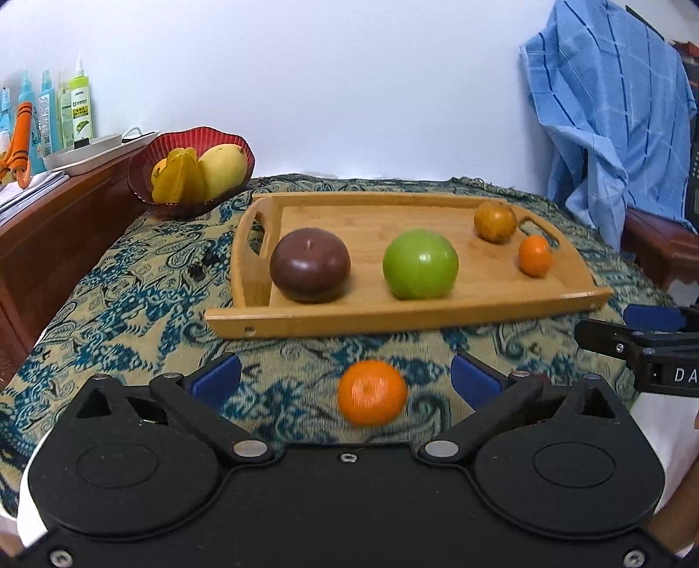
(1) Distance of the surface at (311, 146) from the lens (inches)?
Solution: 27.0
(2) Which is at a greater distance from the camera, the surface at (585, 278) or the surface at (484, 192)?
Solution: surface at (484, 192)
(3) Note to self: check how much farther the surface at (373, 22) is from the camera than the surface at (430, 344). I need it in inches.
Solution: 12.1
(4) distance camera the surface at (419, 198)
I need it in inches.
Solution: 17.7
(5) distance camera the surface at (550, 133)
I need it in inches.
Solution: 26.7
